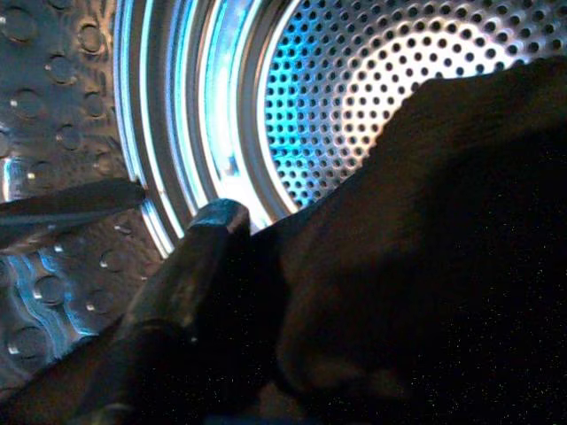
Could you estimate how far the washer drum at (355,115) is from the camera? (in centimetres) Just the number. 39.8
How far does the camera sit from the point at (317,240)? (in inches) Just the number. 3.0
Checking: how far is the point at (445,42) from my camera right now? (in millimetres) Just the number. 346
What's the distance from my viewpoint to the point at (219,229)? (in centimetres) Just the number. 8.2
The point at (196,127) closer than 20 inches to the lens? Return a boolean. true
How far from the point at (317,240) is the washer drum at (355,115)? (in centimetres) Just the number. 34.7
